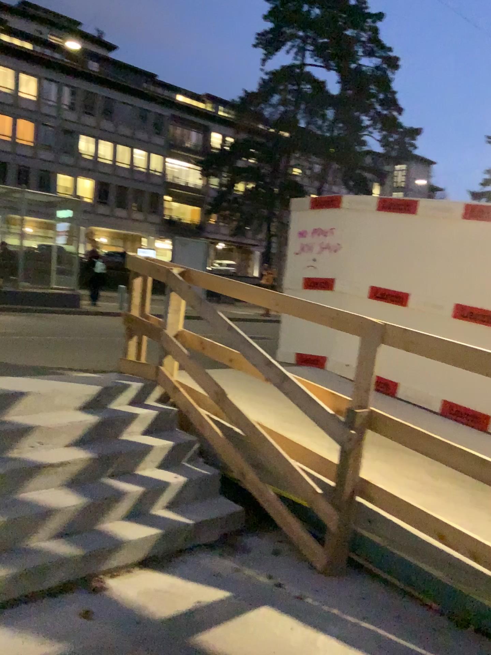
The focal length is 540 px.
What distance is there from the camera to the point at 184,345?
4.32m

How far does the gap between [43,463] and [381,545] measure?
2.11m

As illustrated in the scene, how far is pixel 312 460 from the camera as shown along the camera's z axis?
3582mm

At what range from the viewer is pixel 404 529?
9.88ft

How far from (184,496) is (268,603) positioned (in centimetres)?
106

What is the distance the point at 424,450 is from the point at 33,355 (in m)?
3.02

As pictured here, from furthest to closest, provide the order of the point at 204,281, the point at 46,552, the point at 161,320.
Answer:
the point at 161,320 → the point at 204,281 → the point at 46,552

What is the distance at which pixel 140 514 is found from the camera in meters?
3.39

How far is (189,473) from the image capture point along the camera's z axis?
152 inches

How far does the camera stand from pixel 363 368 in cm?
316

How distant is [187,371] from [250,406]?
710 mm

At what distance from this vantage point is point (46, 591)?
2.74 m

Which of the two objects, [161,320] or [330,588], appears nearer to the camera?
[330,588]

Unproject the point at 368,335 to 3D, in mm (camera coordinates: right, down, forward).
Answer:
(719, 86, 3148)

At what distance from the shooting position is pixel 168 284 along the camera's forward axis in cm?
435

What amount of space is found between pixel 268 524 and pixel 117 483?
3.51ft

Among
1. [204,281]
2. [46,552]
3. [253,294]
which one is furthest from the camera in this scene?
[204,281]

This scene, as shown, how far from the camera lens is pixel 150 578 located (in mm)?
2971

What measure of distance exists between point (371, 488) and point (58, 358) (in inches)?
104

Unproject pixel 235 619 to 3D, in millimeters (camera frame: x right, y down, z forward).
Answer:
(-47, 1502, 2723)

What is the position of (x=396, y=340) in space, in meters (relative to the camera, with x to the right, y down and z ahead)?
(0.86, 0.11, 3.08)

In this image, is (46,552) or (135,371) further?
(135,371)

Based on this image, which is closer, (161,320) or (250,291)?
(250,291)
